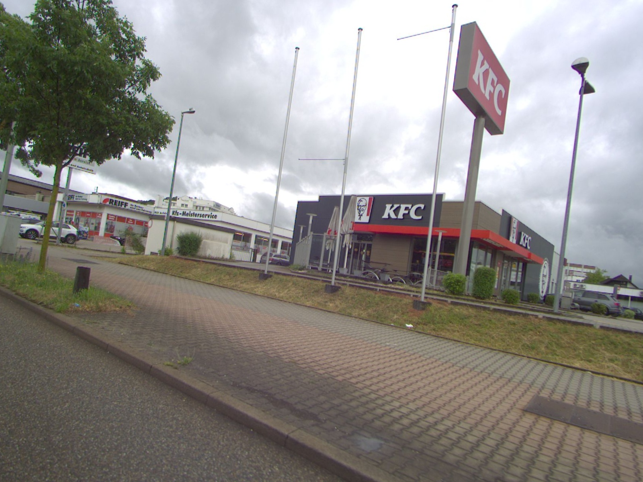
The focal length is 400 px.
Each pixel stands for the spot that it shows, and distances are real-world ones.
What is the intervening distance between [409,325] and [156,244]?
1869 centimetres

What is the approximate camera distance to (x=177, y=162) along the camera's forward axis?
2033 cm

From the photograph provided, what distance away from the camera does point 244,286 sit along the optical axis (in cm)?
1394

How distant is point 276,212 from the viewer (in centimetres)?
1458

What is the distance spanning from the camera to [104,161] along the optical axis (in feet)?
33.6

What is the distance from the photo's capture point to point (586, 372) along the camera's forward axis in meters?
7.40

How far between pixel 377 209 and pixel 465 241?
8.52 metres

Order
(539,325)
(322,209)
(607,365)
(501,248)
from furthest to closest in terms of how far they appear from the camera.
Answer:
(322,209)
(501,248)
(539,325)
(607,365)

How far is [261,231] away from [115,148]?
113 feet

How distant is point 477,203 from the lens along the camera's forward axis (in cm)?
2343

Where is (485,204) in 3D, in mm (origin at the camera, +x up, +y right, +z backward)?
(2052, 9647, -23864)

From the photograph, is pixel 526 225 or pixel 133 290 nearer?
pixel 133 290

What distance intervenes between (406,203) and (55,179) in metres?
21.0

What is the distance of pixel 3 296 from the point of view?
732 cm

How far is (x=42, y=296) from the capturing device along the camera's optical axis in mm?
6916

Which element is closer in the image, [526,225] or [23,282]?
[23,282]

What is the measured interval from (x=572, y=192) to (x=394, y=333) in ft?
27.0

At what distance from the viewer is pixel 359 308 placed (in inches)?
452

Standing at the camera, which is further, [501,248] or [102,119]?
[501,248]

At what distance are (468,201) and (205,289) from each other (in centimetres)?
1404

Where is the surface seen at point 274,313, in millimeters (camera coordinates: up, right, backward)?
(-1687, -1145, -9459)

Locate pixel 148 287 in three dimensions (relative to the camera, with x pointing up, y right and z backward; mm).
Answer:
(-1296, -5006, -11237)

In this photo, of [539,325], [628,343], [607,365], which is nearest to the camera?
[607,365]
